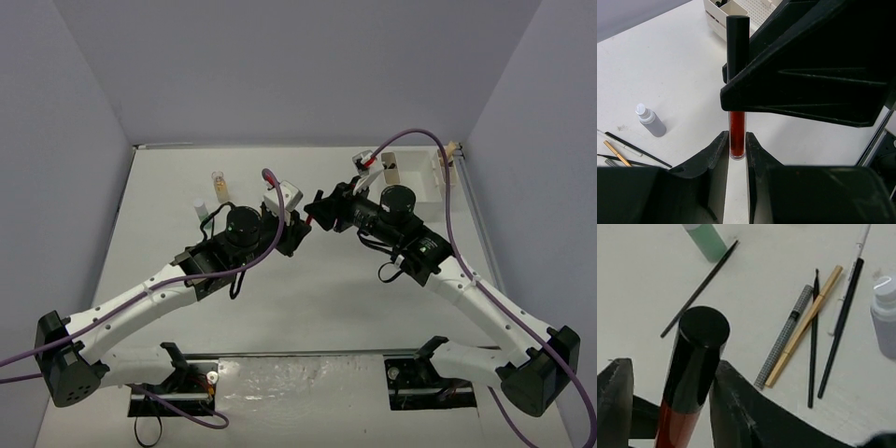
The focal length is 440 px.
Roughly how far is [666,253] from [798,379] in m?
0.27

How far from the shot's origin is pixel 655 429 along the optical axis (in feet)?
0.60

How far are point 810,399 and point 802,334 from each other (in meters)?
0.07

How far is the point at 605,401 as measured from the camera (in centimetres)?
10.2

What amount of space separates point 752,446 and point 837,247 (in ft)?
1.55

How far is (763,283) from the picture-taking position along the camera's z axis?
21.20 inches

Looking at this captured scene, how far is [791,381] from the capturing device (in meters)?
0.47

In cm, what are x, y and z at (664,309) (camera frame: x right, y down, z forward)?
(-10.7, -3.4, 57.2)

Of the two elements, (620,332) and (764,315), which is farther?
(620,332)

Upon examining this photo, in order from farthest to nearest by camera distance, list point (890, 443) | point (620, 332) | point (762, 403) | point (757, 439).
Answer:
1. point (620, 332)
2. point (762, 403)
3. point (757, 439)
4. point (890, 443)

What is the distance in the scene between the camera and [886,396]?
0.43m

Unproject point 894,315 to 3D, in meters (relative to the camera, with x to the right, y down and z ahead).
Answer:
(0.118, -0.018, 0.383)

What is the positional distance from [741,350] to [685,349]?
393 millimetres

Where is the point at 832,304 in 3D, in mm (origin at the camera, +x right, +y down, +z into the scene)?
(91, -35, 495)

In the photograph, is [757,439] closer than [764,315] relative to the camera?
Yes

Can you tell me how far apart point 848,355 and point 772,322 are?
0.300 ft

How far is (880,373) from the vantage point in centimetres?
44.7

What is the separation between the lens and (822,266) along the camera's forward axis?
0.52 metres

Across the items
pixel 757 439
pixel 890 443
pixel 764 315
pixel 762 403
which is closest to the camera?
pixel 890 443

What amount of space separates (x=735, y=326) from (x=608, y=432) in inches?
16.54

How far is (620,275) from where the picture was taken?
0.63 m

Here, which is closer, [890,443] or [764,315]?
[890,443]

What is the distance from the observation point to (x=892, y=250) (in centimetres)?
50.1
